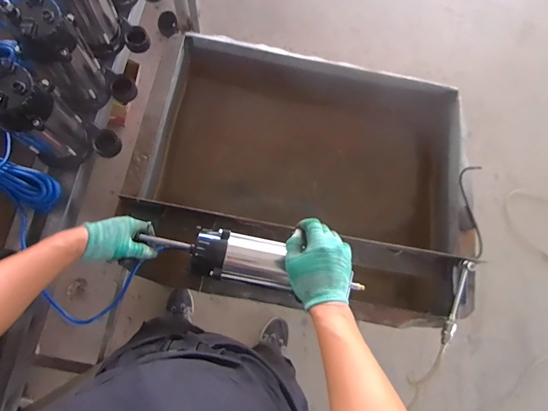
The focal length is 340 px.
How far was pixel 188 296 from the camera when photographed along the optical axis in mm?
1372

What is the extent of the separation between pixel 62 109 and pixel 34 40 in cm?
16.0

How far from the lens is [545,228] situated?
1.61 meters

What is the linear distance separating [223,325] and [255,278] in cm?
91.5

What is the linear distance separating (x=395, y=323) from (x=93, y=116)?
2.573 feet

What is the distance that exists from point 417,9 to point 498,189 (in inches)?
38.67

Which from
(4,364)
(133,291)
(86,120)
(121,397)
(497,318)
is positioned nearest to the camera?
(121,397)

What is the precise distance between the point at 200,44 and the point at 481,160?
1.47 meters

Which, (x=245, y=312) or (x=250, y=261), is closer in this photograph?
(x=250, y=261)

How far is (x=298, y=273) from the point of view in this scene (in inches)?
20.20

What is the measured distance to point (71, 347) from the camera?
1165 millimetres

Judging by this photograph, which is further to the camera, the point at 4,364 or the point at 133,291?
the point at 133,291

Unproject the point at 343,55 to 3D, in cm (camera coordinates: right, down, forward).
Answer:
(36.0, -79.1, 176.4)

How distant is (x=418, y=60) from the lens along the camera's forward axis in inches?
66.80

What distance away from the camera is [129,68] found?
1377 millimetres

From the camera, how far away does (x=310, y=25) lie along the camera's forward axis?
5.765 ft

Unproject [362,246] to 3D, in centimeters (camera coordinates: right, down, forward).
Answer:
(18.2, 8.5, 71.6)

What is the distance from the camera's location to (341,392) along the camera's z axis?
1.407 ft

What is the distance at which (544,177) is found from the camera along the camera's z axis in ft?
5.24

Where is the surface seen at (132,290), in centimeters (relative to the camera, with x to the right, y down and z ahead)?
(-58.2, 34.6, 136.2)

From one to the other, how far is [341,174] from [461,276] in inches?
14.21

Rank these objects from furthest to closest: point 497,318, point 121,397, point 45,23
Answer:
point 497,318, point 45,23, point 121,397

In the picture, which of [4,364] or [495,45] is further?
[495,45]
